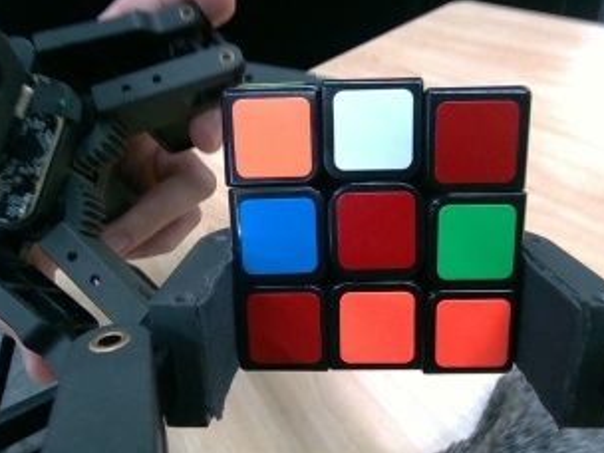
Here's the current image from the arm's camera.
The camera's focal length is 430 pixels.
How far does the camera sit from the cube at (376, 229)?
80 mm
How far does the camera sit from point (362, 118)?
75 mm
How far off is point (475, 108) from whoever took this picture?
72 mm
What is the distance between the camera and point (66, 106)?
142 mm
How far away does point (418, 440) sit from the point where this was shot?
200 mm
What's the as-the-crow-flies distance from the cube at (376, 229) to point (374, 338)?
22 mm
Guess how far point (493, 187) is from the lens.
77 mm
